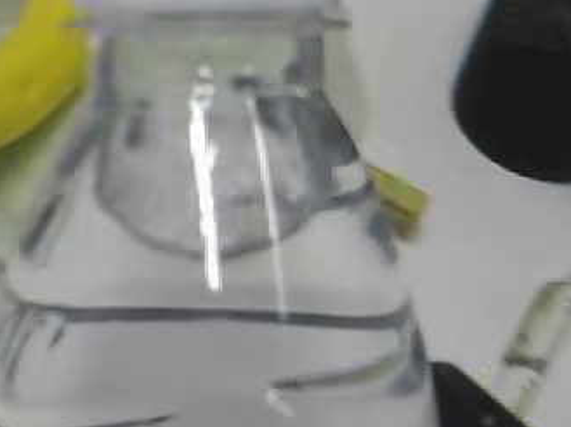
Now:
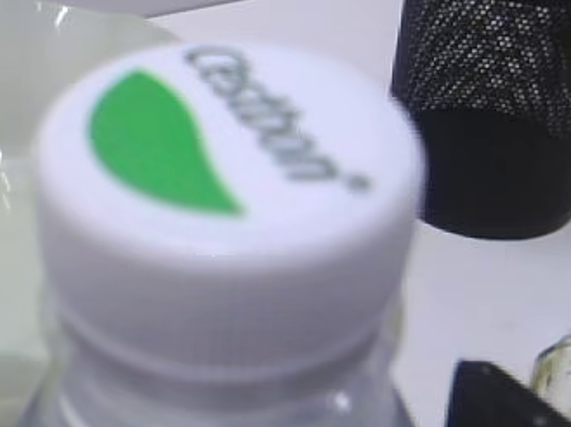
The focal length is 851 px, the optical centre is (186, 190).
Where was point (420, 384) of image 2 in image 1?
[445, 288]
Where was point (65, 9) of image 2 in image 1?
out of view
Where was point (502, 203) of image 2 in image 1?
[550, 153]
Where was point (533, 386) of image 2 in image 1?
[530, 307]
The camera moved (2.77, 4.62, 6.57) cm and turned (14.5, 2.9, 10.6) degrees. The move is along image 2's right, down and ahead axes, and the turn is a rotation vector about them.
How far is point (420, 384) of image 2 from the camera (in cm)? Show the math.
Same point in image 1: (445, 288)
Lens distortion: small
Corrected for the turn = (445, 288) rotated by (-14.5, -2.9, -10.6) degrees = (446, 464)
Disparity in y = 464 - 384 = 80 px
Pixels from centre = 464 - 190 = 274 px
Depth = (focal length * move down - pixels from centre * move ahead) / disparity = (851 * 4.62 - 274 * 6.57) / 80 = (3931.62 - 1800.18) / 80 = 2131.44 / 80 = 26.6 cm
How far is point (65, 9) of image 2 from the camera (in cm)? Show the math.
Same point in image 1: out of view, so can't triangulate
Depth ~ 34.7 cm
